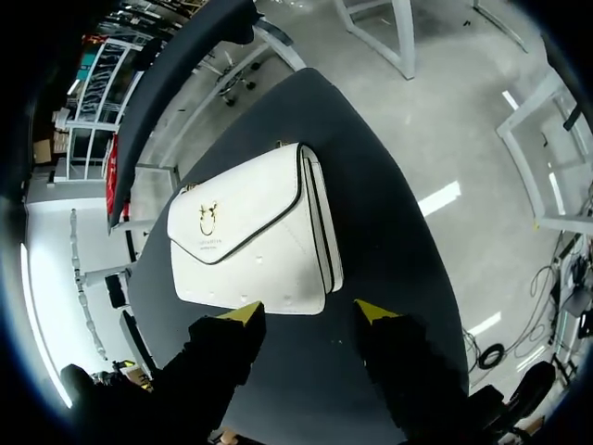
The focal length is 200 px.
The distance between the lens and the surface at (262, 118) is 8 in.
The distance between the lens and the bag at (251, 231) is 6 in.
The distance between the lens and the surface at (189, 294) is 7 in.
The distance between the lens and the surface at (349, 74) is 33 in.
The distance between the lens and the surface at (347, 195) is 7 in.
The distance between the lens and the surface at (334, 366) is 7 in.
